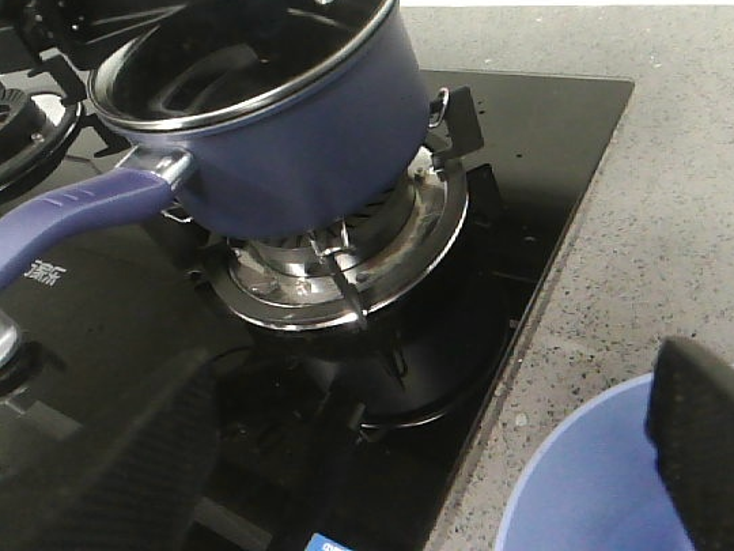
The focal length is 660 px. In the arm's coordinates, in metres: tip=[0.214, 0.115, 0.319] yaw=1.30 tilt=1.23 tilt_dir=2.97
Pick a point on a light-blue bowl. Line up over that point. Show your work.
Light-blue bowl: pixel (624, 483)
Going straight down, the gripper lands: below the picture
Offset right in the picture ≈ 0.026 m
Offset up in the picture ≈ 0.053 m
Picture right, in the arm's axes = (cos(yaw), sin(yaw)) = (cos(1.30), sin(1.30)) = (0.267, 0.964)
Picture up, in the arm's axes = (-sin(yaw), cos(yaw)) = (-0.964, 0.267)
Move = offset right · picture right + offset up · picture up = 0.026 · (0.267, 0.964) + 0.053 · (-0.964, 0.267) = (-0.044, 0.039) m
New position = tip + move = (0.214, 0.115) + (-0.044, 0.039) = (0.170, 0.154) m
Distance to move = √((-0.044)² + 0.039²) = 0.059 m
Already lined up (within 0.02 m)? 0.059 ≥ 0.02, so no
